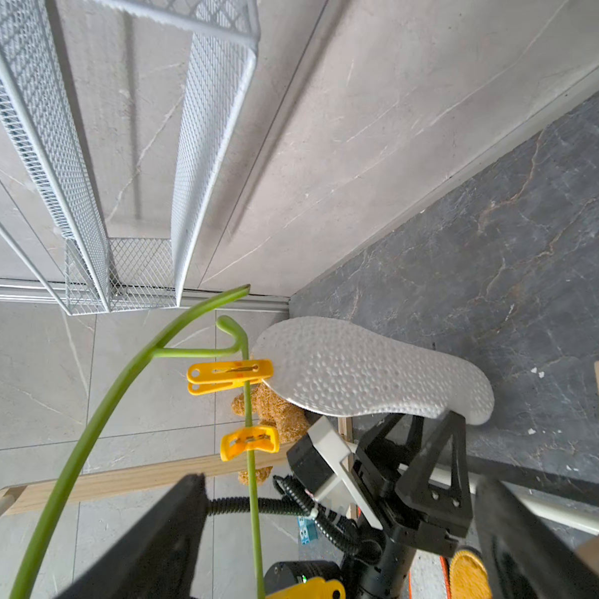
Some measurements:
<question>A tool is carried from the pale dimpled grey-white insole straight over to the yellow clip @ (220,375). Does it head right or left in the picture?</question>
<answer>left</answer>
<question>If a pointer moved straight across the picture from left to right, would it pass the pale dimpled grey-white insole before the yellow clip?</question>
<answer>no</answer>
